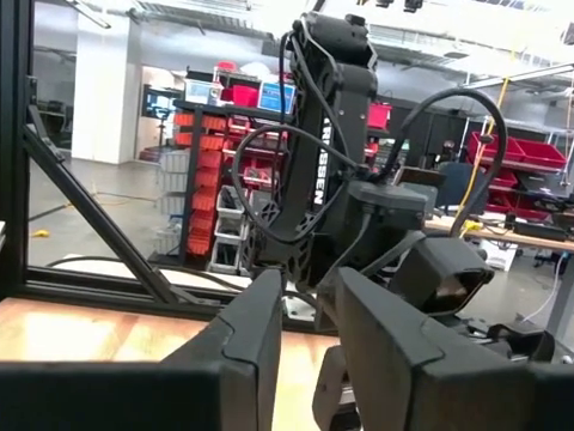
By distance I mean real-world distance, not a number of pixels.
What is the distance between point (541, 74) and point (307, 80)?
17.405 ft

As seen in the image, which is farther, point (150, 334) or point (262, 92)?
point (262, 92)

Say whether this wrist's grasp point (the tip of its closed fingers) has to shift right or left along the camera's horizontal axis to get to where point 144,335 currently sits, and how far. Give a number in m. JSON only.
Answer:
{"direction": "left", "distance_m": 0.186}

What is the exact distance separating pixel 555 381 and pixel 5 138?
57.8 cm

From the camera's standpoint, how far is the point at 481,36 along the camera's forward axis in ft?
14.07

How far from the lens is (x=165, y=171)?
8.476 ft

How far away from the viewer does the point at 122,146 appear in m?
5.05

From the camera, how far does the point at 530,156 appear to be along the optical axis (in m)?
4.45

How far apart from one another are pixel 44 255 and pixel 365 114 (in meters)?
2.82

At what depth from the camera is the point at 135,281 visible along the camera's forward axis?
0.57 meters

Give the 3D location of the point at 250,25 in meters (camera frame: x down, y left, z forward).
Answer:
(-2.375, 0.464, 4.833)

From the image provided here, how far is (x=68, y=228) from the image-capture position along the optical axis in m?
3.16

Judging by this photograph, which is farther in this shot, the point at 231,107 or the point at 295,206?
the point at 231,107

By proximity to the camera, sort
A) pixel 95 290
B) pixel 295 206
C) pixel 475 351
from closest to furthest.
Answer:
1. pixel 475 351
2. pixel 295 206
3. pixel 95 290

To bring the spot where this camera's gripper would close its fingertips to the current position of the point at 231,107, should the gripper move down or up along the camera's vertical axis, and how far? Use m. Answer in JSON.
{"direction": "up", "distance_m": 0.651}

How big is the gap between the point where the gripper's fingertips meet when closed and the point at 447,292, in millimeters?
182

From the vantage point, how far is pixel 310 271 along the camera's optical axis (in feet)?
1.21

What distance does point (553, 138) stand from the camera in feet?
15.74

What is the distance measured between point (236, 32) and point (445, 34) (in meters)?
2.49

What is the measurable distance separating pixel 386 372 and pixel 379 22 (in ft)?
15.77

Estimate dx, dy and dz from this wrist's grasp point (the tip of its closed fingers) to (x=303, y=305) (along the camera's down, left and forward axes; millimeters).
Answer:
(117, -18, 477)

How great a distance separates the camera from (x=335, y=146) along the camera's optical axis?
1.249ft

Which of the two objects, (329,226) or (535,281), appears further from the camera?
(535,281)

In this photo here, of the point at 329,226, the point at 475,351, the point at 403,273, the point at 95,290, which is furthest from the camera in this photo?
the point at 95,290

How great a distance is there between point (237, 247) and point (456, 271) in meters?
2.05

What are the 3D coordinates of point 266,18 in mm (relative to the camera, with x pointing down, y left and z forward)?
(-2379, 260, 4673)

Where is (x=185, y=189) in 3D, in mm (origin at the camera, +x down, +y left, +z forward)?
(-162, 641, 2421)
